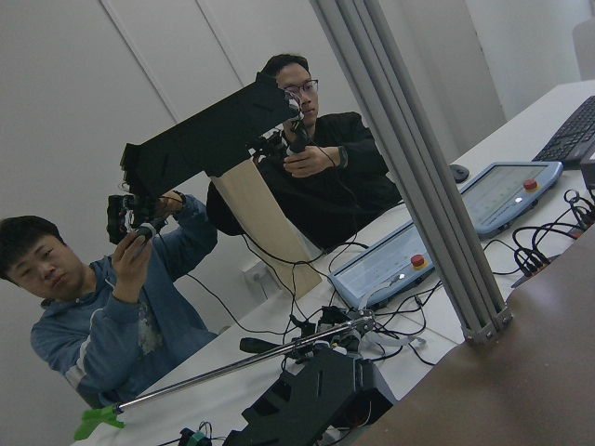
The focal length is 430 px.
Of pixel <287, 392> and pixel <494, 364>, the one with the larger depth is pixel <287, 392>.
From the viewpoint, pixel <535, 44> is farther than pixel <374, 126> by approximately 188cm.
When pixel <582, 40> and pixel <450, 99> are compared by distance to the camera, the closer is pixel <582, 40>.
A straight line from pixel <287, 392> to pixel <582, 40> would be 241cm long.
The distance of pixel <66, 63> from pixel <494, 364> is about 228cm.
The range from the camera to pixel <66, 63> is 209cm.
